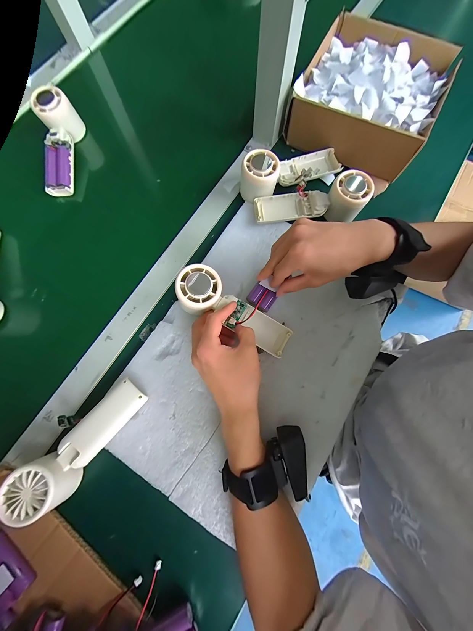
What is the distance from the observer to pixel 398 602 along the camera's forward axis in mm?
177

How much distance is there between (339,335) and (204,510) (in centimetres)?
27.8

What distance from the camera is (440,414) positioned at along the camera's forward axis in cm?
20.9

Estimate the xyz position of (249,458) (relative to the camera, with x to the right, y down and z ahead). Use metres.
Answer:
(0.013, 0.145, 0.223)

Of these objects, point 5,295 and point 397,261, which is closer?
point 397,261

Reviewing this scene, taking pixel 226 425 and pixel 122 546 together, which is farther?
pixel 122 546

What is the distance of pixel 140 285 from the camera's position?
335mm

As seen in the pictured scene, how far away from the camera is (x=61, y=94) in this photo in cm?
35.4

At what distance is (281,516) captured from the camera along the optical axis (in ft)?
0.750

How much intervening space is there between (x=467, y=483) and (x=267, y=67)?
1.610 feet

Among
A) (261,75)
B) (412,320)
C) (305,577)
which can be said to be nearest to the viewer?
(305,577)

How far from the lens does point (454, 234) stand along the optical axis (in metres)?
0.279

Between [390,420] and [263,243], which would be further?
[263,243]

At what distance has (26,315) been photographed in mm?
366

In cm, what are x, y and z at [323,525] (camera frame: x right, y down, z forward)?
(34.7, 83.6, 87.6)

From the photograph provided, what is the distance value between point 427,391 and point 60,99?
2.161 feet

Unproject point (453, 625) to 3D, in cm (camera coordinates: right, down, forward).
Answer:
(13.9, 19.8, 14.0)

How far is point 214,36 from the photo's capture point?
61.9 centimetres

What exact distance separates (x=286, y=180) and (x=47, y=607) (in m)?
0.610

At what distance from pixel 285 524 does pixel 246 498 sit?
55 millimetres

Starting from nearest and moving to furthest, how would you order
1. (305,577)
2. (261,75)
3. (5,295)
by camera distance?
1. (305,577)
2. (261,75)
3. (5,295)

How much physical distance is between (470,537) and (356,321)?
0.713 ft

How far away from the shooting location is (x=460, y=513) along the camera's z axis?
0.155m
